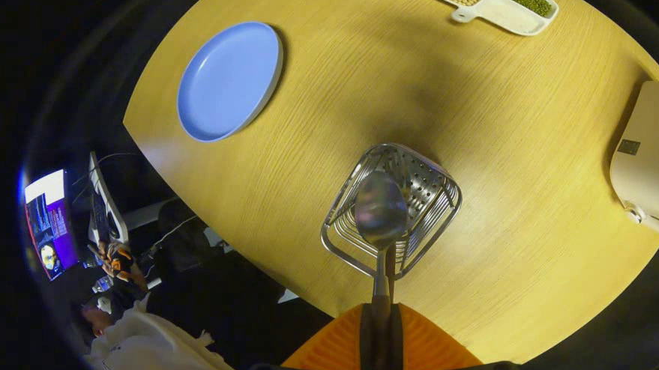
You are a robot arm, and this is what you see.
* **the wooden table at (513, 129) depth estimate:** 8.0in.
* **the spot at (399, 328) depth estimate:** 3.8in.
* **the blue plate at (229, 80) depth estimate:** 12.5in.
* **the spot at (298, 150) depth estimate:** 11.7in.
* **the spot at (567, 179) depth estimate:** 7.3in.
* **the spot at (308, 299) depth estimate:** 13.5in.
